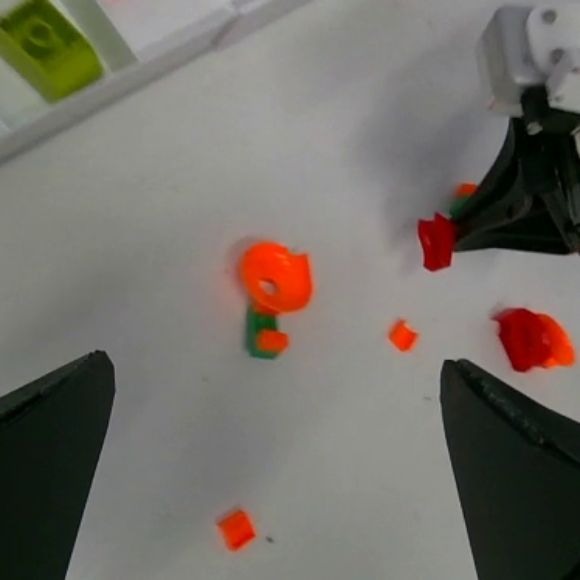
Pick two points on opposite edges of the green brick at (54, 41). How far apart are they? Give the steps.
True size ≈ 3.6 cm
Opposite edges: (22, 74), (72, 24)
Size in the image = √((72 − 22)² + (74 − 24)²) = 71 px
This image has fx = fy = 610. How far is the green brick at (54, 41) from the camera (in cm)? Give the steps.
Depth = focal length × true size / size in the image = 610 × 3.6 / 71 = 30.9 cm
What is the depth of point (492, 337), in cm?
47.7
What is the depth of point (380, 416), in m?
0.409
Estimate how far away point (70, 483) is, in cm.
12.3
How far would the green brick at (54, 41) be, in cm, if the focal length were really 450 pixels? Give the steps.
Depth = focal length × true size / size in the image = 450 × 3.6 / 71 = 22.8 cm
